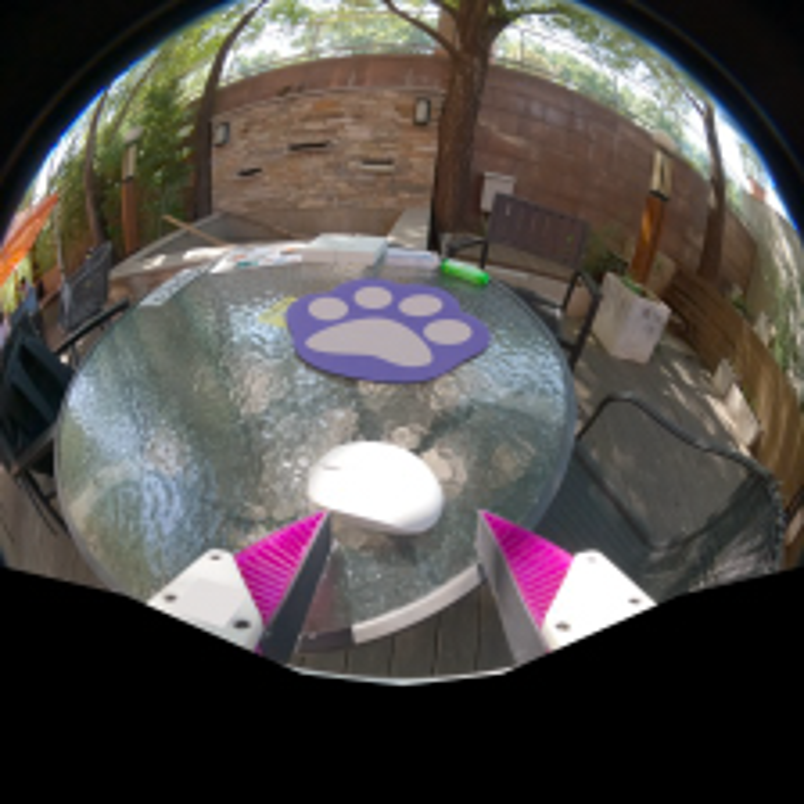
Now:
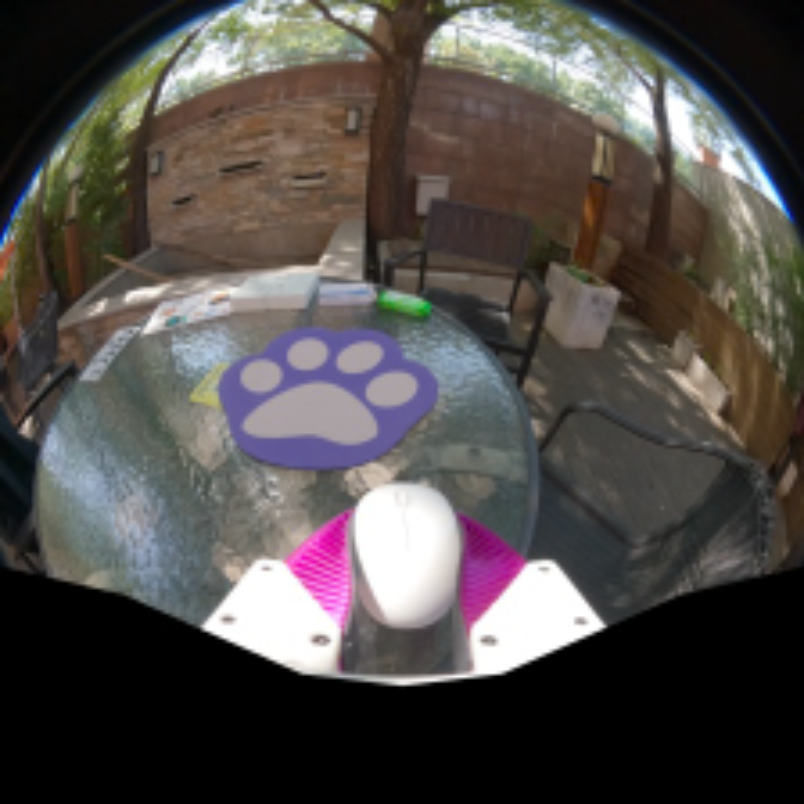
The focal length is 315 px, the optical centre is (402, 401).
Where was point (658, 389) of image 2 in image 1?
[696, 412]
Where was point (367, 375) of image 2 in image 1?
[427, 318]
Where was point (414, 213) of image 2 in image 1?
[479, 209]
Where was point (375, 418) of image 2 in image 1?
[430, 350]
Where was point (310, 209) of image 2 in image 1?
[376, 194]
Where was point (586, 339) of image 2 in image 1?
[634, 352]
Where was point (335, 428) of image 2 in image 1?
[393, 354]
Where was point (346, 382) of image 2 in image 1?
[407, 321]
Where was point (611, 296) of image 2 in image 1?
[662, 311]
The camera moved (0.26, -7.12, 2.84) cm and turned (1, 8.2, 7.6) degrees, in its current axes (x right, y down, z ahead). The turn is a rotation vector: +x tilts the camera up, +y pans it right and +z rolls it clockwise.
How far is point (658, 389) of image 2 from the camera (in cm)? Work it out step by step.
In image 1: (696, 412)
Lens distortion: too large to triangulate
Depth by eye ≈ 181.6 cm
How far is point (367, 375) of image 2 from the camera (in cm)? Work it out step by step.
In image 1: (427, 318)
Lens distortion: small
Without the rotation = (427, 318) rotated by (-1, -8.2, -7.6) degrees = (371, 324)
Parallax in y = 324 - 375 = -51 px
Pixels from centre = 324 - 401 = -77 px
Depth = (focal length · move down - pixels from centre · move ahead) / parallax = (315 · (-7.12) - (-77) · 2.84) / (-51) = (-2242.8 - (-218.68)) / (-51) = -2024.12 / (-51) = 39.7 cm
